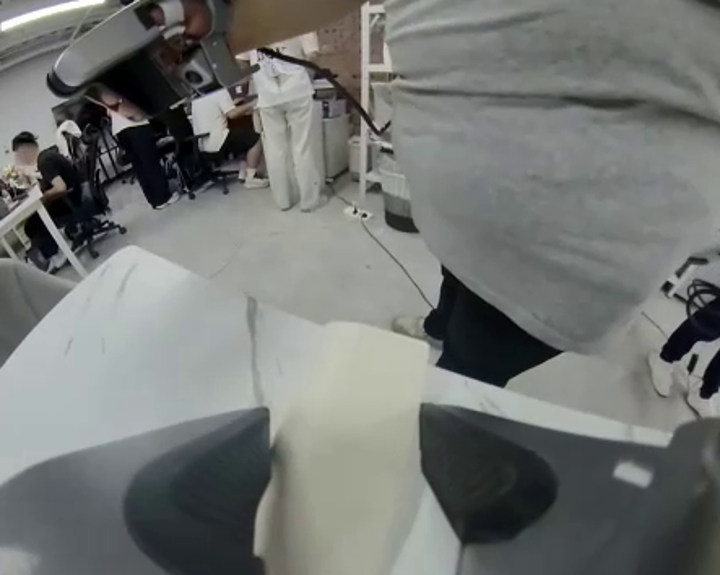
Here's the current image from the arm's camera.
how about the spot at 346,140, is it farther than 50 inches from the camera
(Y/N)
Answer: Y
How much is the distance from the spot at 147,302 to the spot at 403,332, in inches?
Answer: approximately 38.2 inches
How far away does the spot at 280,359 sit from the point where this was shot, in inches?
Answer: approximately 6.5 inches
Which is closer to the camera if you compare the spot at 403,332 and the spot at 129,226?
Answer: the spot at 403,332
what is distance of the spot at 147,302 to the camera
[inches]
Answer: approximately 7.4 inches
